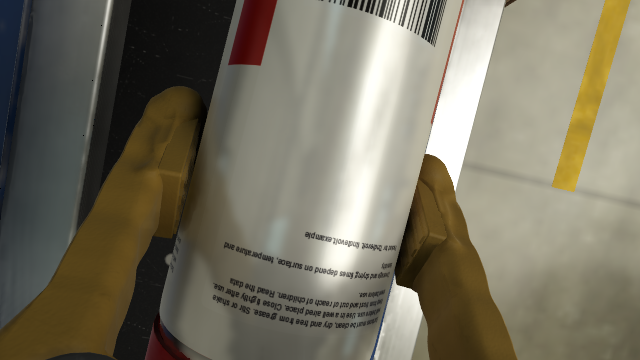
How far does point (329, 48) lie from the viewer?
0.295 ft

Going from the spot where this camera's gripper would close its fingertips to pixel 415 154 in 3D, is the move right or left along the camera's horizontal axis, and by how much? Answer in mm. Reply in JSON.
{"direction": "right", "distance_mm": 31}

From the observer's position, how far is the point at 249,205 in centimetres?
9.2

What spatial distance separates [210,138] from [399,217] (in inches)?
2.07

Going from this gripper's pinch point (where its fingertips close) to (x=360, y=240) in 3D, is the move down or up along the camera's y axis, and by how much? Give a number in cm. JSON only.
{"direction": "down", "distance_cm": 2.0}

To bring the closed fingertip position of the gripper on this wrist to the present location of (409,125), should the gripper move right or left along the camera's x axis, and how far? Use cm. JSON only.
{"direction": "right", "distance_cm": 2.8}

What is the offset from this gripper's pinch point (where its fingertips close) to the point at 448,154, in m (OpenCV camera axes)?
(0.107, -0.014, 0.182)

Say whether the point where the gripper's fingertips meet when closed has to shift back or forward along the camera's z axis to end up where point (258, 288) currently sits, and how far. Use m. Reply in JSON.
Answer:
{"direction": "back", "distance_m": 0.045}

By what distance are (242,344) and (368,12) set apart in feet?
0.262

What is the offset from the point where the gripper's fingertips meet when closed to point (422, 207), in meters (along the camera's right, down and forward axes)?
(0.035, 0.014, -0.020)

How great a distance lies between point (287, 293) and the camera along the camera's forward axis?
0.298 feet

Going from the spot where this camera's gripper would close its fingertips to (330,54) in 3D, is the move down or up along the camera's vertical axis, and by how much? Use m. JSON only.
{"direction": "up", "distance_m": 0.022}

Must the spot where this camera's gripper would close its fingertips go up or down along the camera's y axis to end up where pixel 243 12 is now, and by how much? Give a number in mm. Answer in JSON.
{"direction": "up", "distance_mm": 36}

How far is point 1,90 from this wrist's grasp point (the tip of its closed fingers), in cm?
14.5

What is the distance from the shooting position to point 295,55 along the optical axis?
0.091m

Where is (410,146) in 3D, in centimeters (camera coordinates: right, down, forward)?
(2.3, -0.8, 10.1)

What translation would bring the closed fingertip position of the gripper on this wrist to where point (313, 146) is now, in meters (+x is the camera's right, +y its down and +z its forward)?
(0.004, -0.001, -0.045)

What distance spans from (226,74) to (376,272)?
63 mm

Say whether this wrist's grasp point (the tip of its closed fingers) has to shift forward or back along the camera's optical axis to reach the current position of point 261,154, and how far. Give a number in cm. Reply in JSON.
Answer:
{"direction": "back", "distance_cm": 4.4}

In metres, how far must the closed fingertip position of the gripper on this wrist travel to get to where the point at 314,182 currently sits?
0.046
